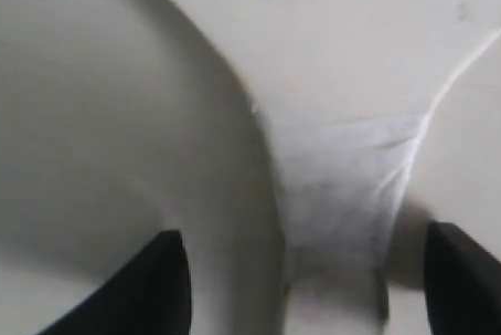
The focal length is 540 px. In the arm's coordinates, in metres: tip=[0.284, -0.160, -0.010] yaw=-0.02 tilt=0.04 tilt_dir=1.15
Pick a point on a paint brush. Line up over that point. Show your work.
Paint brush: pixel (334, 37)
Where the gripper would land: (308, 266)
Offset right in the image ≈ 0.004 m
Offset up in the image ≈ 0.051 m
Image right, in the arm's axes = (cos(yaw), sin(yaw)) = (cos(-0.02), sin(-0.02)) = (1.000, -0.020)
Image up, in the arm's axes = (-sin(yaw), cos(yaw)) = (0.020, 1.000)
Move = offset right · image right + offset up · image up = 0.004 · (1.000, -0.020) + 0.051 · (0.020, 1.000) = (0.005, 0.051) m
Target = tip + move = (0.284, -0.160) + (0.005, 0.051) = (0.289, -0.109) m
Distance to move = √(0.005² + 0.051²) = 0.051 m
Lined up already (within 0.02 m)? 0.051 ≥ 0.02, so no
